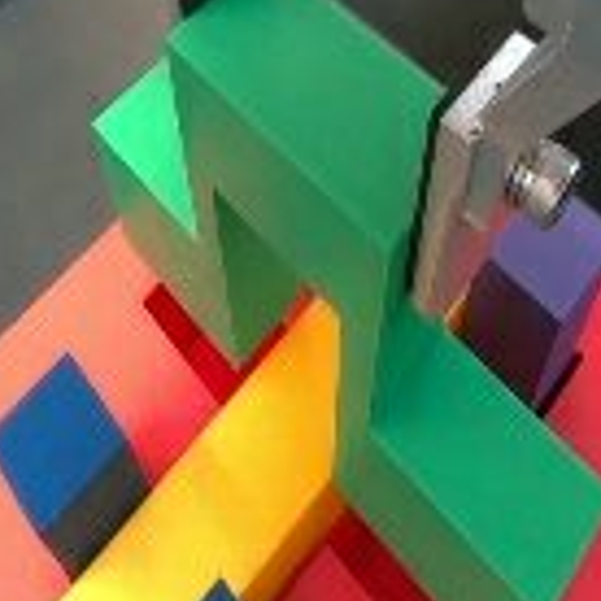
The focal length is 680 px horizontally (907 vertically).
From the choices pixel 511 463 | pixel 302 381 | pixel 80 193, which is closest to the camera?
pixel 511 463

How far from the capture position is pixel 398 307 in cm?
14.2

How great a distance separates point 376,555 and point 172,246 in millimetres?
121

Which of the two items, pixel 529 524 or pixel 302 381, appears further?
pixel 302 381

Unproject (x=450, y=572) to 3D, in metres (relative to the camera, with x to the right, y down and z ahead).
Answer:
(0.039, 0.054, 0.179)

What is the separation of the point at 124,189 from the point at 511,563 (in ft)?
0.472

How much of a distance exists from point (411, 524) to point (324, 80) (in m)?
0.092

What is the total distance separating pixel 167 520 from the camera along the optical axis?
0.666 ft

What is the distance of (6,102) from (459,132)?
0.355 meters

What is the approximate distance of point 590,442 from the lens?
0.234 m

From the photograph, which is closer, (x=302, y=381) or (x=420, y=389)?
(x=420, y=389)

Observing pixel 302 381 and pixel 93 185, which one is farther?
pixel 93 185

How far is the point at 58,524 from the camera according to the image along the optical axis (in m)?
0.180

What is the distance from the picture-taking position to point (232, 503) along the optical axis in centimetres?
20.4

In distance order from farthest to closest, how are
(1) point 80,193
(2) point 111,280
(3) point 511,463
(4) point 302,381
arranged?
(1) point 80,193 > (2) point 111,280 > (4) point 302,381 > (3) point 511,463

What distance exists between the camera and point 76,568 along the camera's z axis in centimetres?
20.1

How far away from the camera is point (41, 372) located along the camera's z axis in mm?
259

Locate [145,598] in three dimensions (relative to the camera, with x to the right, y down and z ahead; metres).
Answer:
(-0.045, 0.065, 0.194)

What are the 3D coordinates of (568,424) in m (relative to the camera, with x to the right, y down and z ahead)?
(0.093, 0.032, 0.237)

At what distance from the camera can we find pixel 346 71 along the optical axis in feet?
0.467

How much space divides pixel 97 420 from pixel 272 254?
0.208 feet

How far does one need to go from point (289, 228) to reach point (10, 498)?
150 mm

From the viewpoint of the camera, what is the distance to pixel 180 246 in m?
0.209
